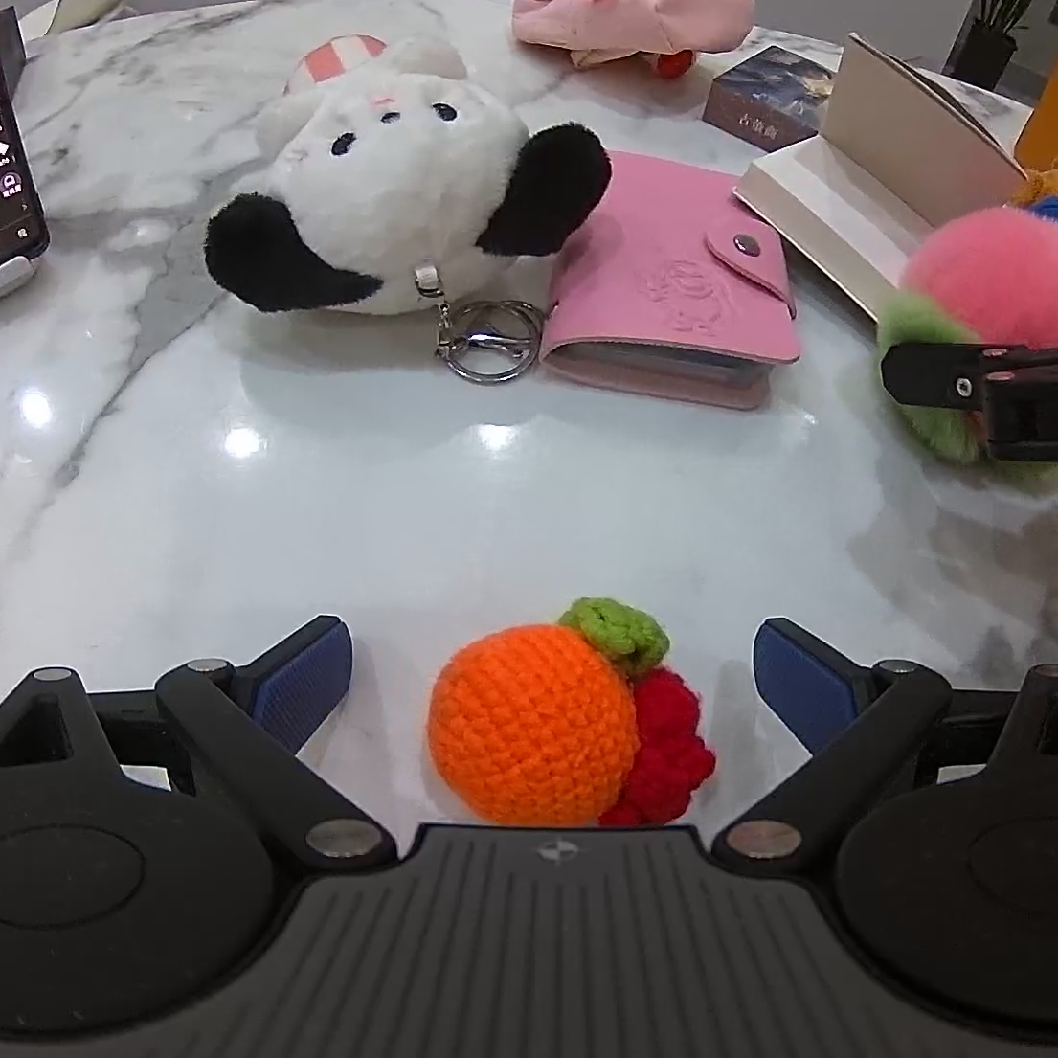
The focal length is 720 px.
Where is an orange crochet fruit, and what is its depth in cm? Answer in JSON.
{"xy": [533, 722], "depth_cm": 11.6}
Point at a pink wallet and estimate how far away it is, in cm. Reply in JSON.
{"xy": [672, 294], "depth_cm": 20.9}
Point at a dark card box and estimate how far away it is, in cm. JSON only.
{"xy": [768, 100], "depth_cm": 29.4}
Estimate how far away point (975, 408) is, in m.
0.171
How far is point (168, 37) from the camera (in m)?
0.334
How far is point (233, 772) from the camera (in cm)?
7.1
